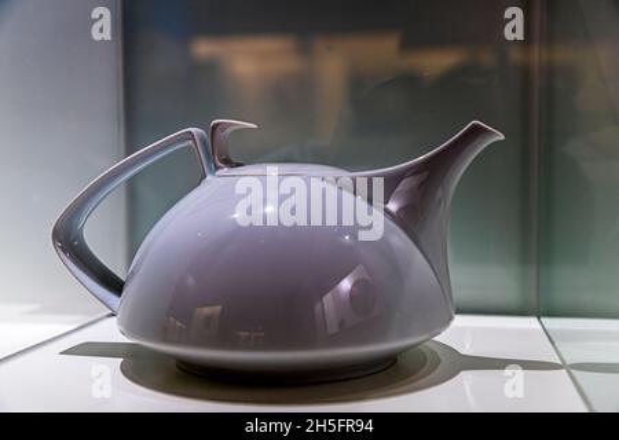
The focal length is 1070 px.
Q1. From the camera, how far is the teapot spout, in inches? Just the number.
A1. 25.0

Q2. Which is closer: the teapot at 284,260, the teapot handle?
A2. teapot

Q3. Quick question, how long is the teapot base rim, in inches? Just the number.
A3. 4.8

